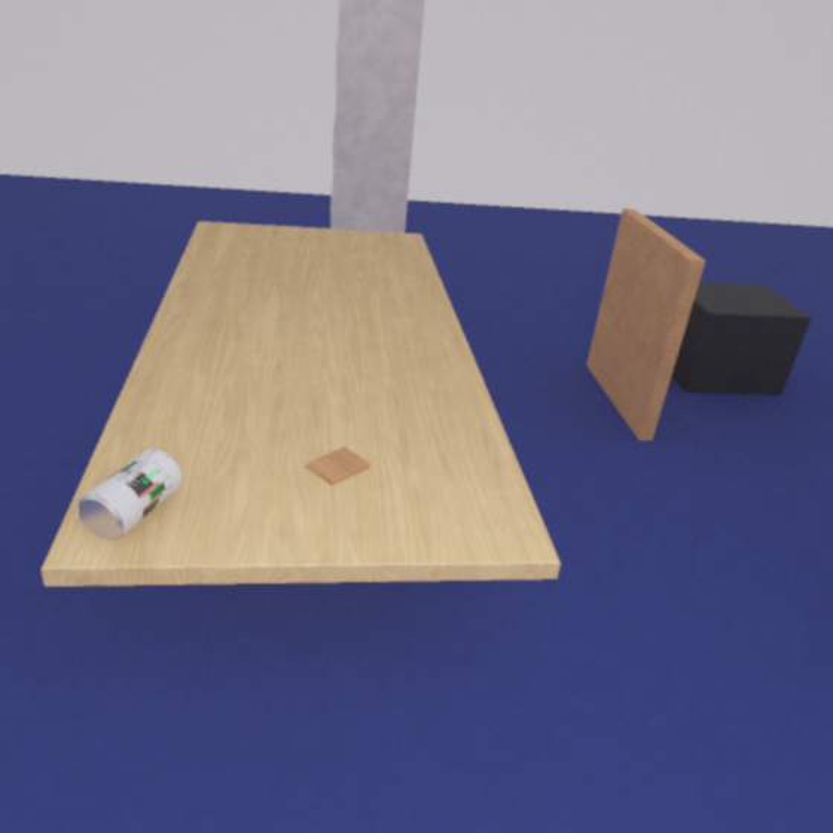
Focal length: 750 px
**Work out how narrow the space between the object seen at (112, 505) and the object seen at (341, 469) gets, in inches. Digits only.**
7.0

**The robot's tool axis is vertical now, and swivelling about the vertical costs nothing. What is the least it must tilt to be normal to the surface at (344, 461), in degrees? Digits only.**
0

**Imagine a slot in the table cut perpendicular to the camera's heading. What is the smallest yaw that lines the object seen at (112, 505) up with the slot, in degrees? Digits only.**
69

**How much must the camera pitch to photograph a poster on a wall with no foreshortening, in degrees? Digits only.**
30

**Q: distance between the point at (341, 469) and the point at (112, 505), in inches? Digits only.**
12.6

